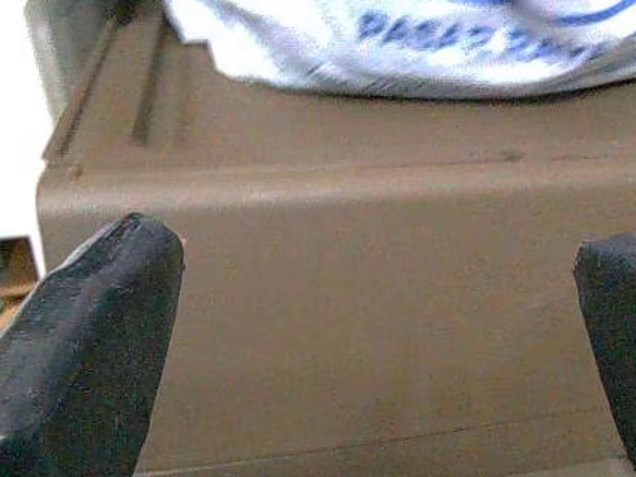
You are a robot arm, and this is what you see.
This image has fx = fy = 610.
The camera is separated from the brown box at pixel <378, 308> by 234 mm.
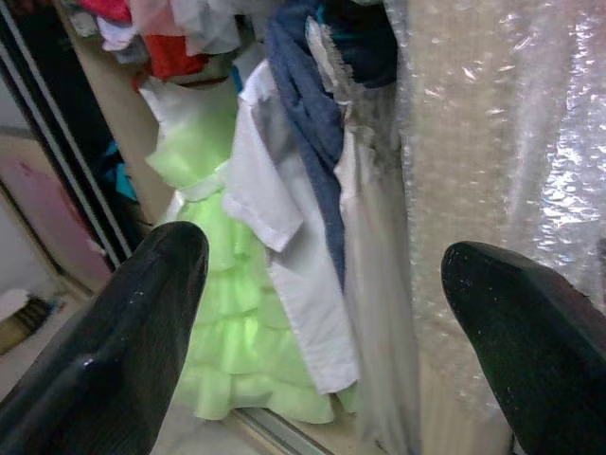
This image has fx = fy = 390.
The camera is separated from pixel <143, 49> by 558 mm.
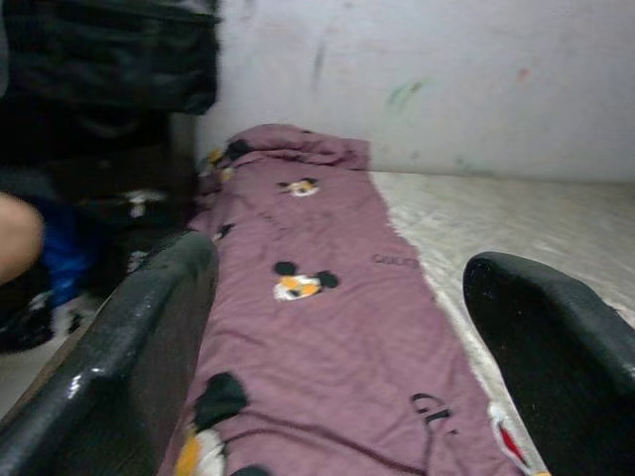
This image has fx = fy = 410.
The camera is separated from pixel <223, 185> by 1206 mm.
